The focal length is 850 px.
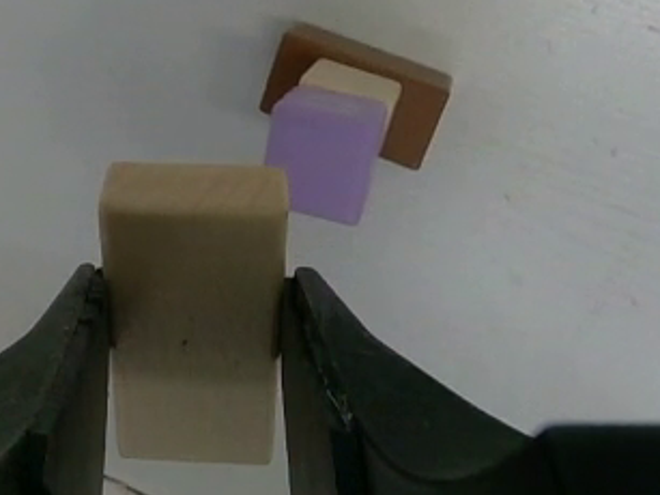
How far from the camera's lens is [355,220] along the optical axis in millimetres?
244

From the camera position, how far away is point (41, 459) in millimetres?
76

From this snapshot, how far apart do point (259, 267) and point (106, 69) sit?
0.225m

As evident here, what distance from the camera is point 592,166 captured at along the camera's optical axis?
0.315 m

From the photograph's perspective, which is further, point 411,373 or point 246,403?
point 246,403

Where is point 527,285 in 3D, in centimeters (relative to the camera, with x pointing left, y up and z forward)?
(-7.3, -1.3, 33.6)

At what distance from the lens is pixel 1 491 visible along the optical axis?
62 mm

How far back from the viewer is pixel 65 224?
0.361 m

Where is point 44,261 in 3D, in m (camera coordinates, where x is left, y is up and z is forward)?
(0.128, -0.007, 0.370)

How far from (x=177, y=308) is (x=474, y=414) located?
0.064m

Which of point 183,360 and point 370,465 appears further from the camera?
point 183,360

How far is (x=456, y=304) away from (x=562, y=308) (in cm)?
3.8

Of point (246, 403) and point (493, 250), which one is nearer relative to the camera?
point (246, 403)

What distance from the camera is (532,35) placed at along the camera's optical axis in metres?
0.301

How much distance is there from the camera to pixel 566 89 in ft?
1.005

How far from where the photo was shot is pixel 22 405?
84mm

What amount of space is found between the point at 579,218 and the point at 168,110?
161 millimetres

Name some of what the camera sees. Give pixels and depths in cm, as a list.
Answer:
- light tan block (194, 274): 13.5 cm
- pale block (353, 82): 27.0 cm
- purple block (327, 158): 23.7 cm
